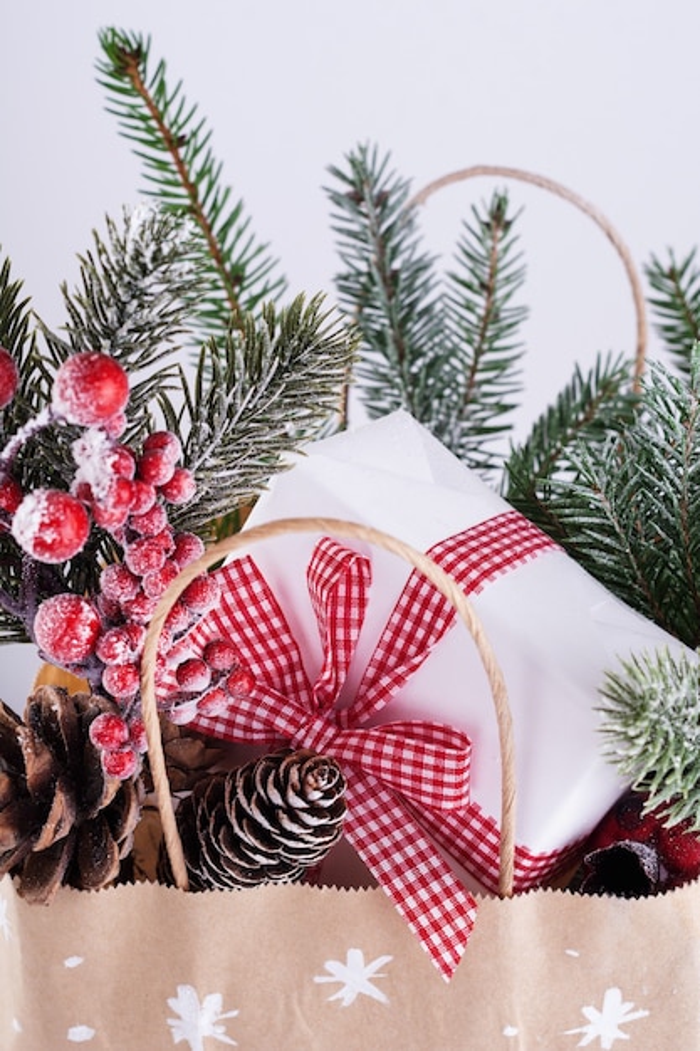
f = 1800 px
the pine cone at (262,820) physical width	1.5 inches.
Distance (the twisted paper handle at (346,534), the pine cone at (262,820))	3.9 inches.
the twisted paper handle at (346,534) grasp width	4.0 inches.
